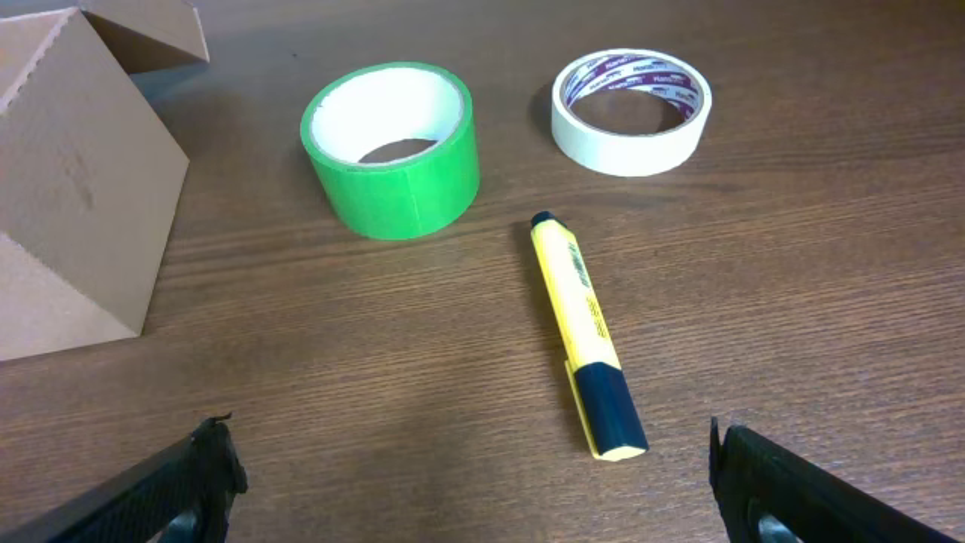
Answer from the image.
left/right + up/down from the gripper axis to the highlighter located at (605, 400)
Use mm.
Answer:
Right 47 millimetres, down 49 millimetres
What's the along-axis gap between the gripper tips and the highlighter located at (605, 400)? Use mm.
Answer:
74 millimetres
